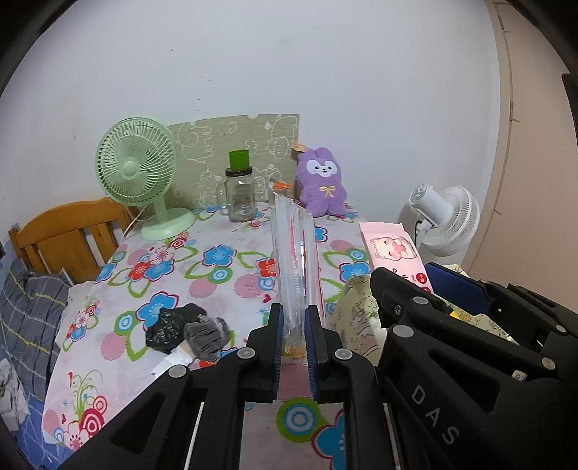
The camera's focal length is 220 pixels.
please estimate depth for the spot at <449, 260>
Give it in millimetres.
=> The camera is 1067 mm from the spot at <449, 260>.
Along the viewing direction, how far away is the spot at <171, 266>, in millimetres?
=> Roughly 421 mm.
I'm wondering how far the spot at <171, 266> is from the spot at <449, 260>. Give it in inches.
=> roughly 53.2 in
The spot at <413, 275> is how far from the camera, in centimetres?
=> It's roughly 12.8 cm from the lens.
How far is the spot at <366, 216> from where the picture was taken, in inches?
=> The spot at <366, 216> sits about 32.1 in away.
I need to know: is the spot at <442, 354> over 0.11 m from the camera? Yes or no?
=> No.
